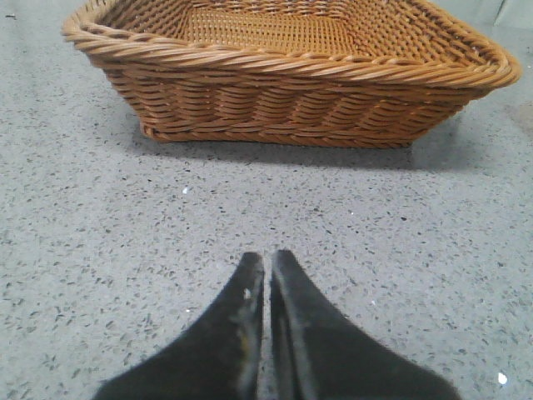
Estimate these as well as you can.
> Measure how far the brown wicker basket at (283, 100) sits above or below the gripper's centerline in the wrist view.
Up: 0.036 m
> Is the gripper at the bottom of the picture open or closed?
The gripper looks closed, with its two dark fingers almost touching.
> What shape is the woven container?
Roughly rectangular, with sloping sides
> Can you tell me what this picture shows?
A brown wicker basket sits on a speckled grey surface, with the blurry dark fingers of a gripper in the foreground.
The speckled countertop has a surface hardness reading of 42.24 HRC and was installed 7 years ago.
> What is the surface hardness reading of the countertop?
42.24 HRC
